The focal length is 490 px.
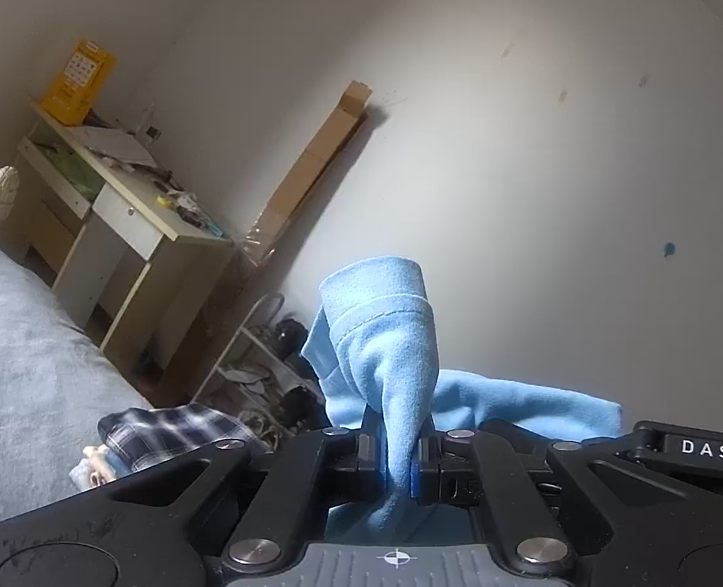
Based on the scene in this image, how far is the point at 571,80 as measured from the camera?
4.885 feet

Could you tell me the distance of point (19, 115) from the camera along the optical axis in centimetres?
125.3

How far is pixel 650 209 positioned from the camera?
1455 mm

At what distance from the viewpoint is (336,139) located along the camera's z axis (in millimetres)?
1571

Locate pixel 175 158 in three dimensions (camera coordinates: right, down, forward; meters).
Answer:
(-0.693, -0.494, 1.668)

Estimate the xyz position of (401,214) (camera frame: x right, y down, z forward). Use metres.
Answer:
(0.131, -0.259, 1.589)

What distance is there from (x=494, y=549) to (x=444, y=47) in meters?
1.769

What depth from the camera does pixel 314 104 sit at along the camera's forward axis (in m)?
1.627

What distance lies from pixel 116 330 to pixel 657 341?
5.748 feet

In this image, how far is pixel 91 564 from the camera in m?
0.053

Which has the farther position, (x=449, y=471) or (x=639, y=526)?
(x=449, y=471)

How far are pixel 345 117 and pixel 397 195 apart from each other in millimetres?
322

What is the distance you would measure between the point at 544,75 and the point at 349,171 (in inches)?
30.18

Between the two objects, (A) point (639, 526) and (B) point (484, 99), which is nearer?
(A) point (639, 526)

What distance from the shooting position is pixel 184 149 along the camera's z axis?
5.465 ft

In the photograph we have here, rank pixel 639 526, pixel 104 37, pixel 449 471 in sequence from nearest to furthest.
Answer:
pixel 639 526, pixel 449 471, pixel 104 37

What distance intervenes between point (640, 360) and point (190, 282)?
1542 mm

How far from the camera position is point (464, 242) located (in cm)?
156.4

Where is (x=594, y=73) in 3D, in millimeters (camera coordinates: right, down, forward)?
(815, -790, 1472)

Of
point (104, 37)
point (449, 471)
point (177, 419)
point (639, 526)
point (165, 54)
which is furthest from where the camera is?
point (165, 54)

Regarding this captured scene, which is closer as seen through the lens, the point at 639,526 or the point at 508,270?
the point at 639,526

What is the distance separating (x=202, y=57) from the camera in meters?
1.679

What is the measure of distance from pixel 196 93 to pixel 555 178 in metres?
1.338
